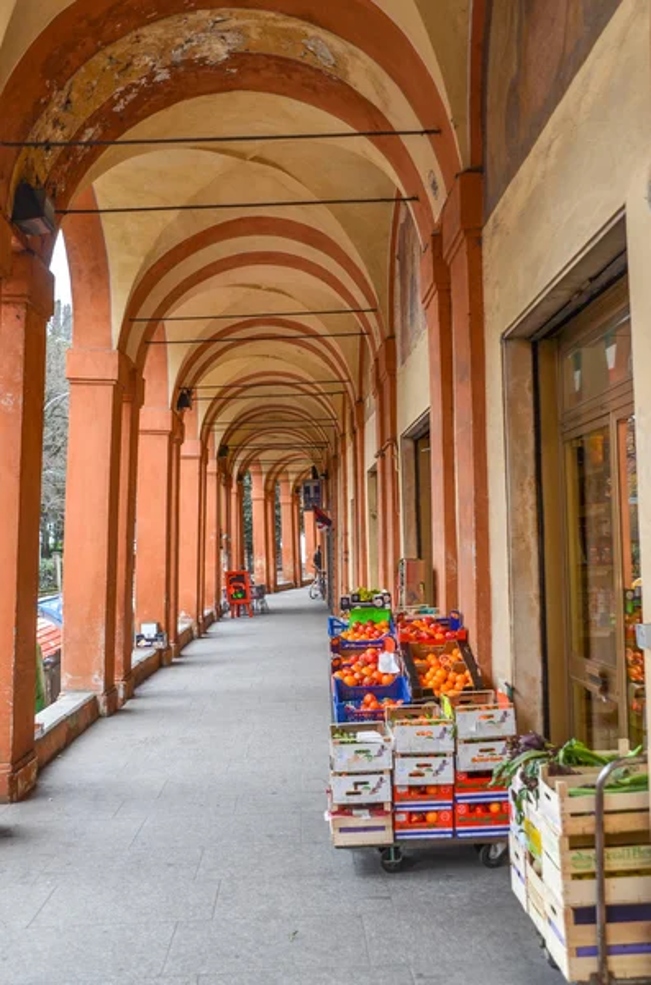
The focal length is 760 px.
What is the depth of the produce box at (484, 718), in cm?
426.6
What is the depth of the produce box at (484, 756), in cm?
422.3
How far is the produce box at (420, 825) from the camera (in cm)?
415.6
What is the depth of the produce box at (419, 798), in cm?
418.0
